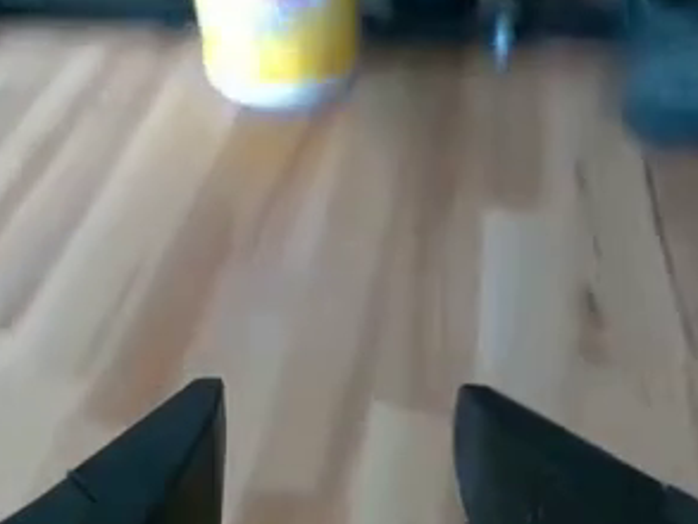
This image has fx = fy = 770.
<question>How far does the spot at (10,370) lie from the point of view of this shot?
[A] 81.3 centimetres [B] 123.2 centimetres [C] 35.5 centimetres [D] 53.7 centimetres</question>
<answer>[C] 35.5 centimetres</answer>
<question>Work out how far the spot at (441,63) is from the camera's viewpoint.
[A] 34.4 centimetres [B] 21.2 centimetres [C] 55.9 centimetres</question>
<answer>[C] 55.9 centimetres</answer>
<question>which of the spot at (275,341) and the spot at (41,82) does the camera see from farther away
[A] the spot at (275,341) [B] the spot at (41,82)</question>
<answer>[B] the spot at (41,82)</answer>
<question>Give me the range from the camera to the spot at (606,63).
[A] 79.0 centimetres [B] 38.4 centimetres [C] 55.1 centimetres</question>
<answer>[C] 55.1 centimetres</answer>
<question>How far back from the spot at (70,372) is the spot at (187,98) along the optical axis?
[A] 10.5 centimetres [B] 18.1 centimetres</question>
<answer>[B] 18.1 centimetres</answer>
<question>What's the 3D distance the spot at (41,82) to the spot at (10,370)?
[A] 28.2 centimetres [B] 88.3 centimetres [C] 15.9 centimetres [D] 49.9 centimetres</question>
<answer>[A] 28.2 centimetres</answer>
